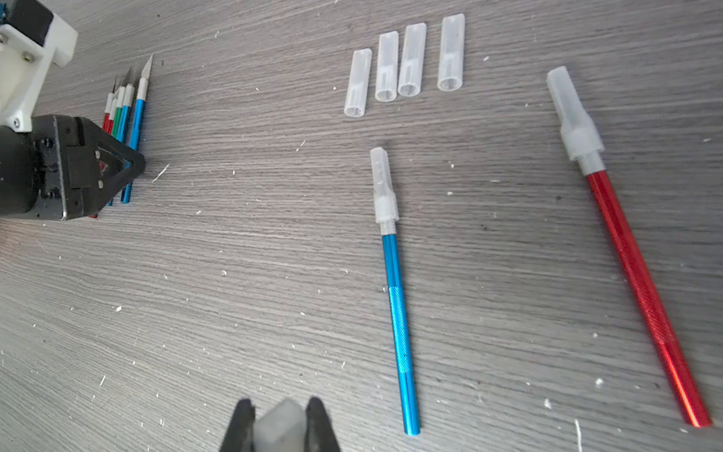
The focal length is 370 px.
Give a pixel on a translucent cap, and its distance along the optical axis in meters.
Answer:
(278, 449), 0.081 meters

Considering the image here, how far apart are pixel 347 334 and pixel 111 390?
22.1 centimetres

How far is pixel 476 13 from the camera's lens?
0.225 m

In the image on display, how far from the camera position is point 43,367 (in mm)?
321

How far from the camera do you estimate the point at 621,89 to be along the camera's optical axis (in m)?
0.197

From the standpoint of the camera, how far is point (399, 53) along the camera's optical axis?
0.772ft

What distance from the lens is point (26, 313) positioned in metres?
0.346

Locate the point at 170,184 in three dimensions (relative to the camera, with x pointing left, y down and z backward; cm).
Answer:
(16.6, -3.3, -29.4)

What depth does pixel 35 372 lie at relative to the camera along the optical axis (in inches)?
12.77

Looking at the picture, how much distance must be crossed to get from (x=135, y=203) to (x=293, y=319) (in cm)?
19.4

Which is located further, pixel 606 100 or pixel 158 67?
pixel 158 67

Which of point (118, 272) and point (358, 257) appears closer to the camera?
point (358, 257)

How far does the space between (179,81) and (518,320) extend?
1.023 feet

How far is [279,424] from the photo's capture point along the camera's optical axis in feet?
0.278

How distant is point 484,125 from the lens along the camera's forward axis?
8.45 inches

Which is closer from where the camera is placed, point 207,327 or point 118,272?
point 207,327

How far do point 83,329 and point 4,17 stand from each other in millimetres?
250

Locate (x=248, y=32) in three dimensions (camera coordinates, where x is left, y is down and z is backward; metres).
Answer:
(0.095, -0.150, -0.288)
